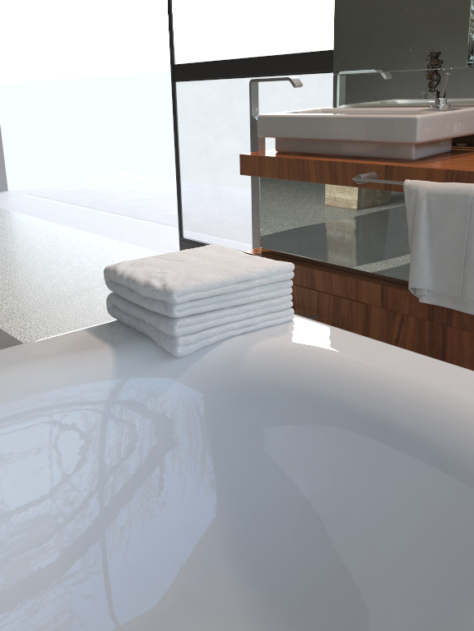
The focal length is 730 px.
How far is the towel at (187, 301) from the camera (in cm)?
161.6
